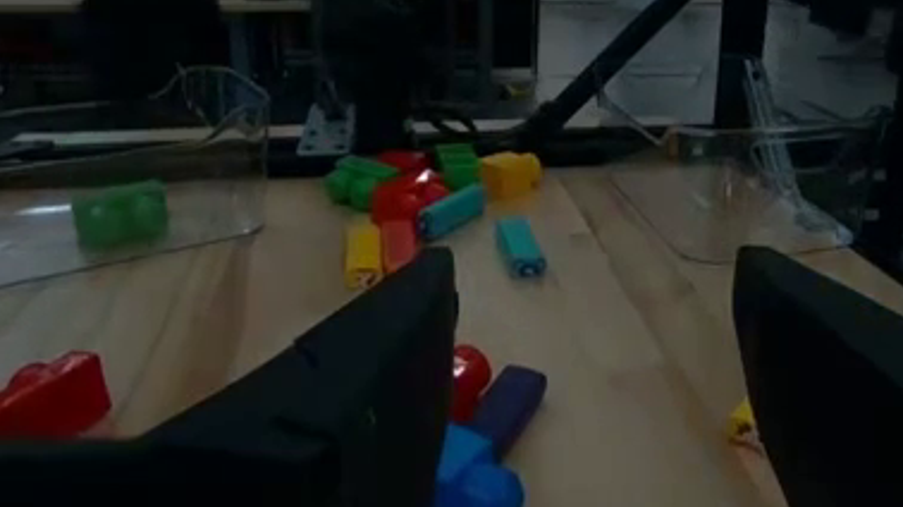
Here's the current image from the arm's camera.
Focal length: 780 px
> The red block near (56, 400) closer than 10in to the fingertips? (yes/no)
no
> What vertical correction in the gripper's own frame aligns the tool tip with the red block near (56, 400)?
down by 7.0in
